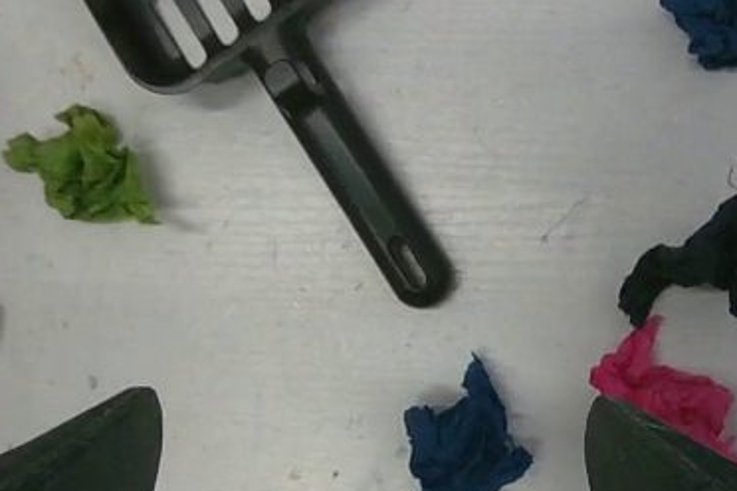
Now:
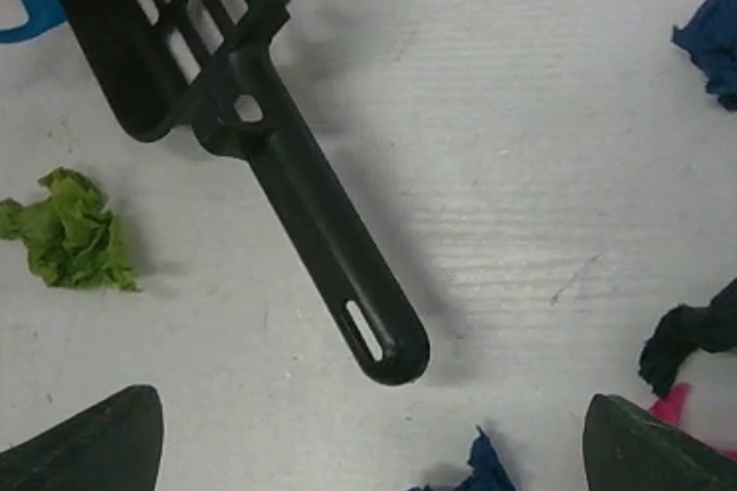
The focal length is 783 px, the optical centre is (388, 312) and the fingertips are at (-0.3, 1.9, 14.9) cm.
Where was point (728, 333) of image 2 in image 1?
[699, 270]
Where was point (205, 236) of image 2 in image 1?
[217, 173]
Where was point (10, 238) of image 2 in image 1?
[28, 171]
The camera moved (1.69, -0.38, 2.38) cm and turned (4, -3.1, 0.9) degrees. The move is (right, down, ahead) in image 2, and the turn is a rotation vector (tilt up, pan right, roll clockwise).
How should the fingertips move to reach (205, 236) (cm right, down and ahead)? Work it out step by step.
Same point in image 1: (217, 173)
Lens distortion: small
Corrected for the turn = (217, 173) rotated by (-4, 3.1, -0.9) degrees = (261, 232)
Parallax in x = 261 - 205 = 56 px
Pixels from centre = 261 - 388 = -127 px
Depth = (focal length * move right - pixels from centre * move ahead) / parallax = (783 * 1.69 - (-127) * 2.38) / 56 = (1323.27 - (-302.26)) / 56 = 1625.53 / 56 = 29.0 cm
Right of the camera = (x - centre x) * depth / focal length = (205 - 388) * 29.0 / 783 = -6.8 cm
Down from the camera = (y - centre y) * depth / focal length = (236 - 312) * 29.0 / 783 = -2.8 cm
Offset = (right, down, depth) - fingertips = (-6.8, -2.8, 29.0) - (-0.3, 1.9, 14.9) = (-6.5, -4.7, 14.1) cm
If I closed now, would that point be between the fingertips? no
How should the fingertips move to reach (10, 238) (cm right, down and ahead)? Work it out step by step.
Same point in image 1: (28, 171)
Lens distortion: small
Corrected for the turn = (28, 171) rotated by (-4, 3.1, -0.9) degrees = (80, 235)
Parallax in x = 80 - 10 = 70 px
Pixels from centre = 80 - 388 = -308 px
Depth = (focal length * move right - pixels from centre * move ahead) / parallax = (783 * 1.69 - (-308) * 2.38) / 70 = (1323.27 - (-733.04)) / 70 = 2056.31 / 70 = 29.4 cm
Right of the camera = (x - centre x) * depth / focal length = (10 - 388) * 29.4 / 783 = -14.2 cm
Down from the camera = (y - centre y) * depth / focal length = (238 - 312) * 29.4 / 783 = -2.8 cm
Offset = (right, down, depth) - fingertips = (-14.2, -2.8, 29.4) - (-0.3, 1.9, 14.9) = (-13.9, -4.7, 14.5) cm
If I closed now, would that point be between the fingertips? no
